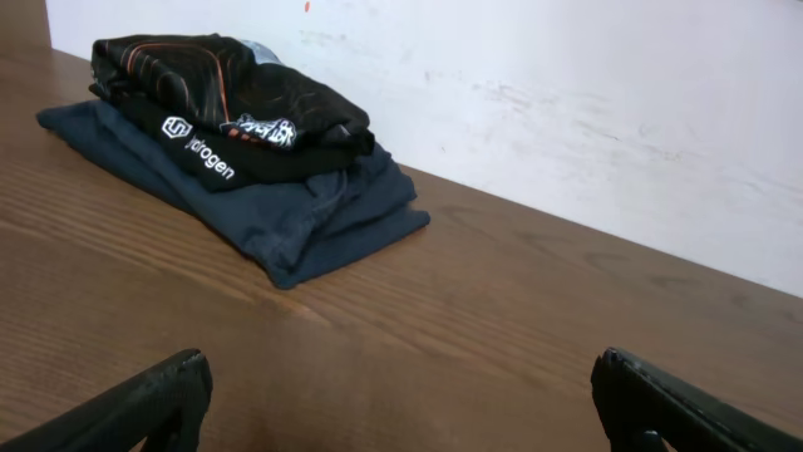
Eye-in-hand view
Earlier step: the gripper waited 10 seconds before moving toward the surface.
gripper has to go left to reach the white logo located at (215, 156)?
yep

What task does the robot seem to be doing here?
Handling or folding clothes

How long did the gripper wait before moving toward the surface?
10 seconds

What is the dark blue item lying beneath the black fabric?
A folded piece of clothing

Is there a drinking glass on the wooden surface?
No, there is no drinking glass on the wooden surface.

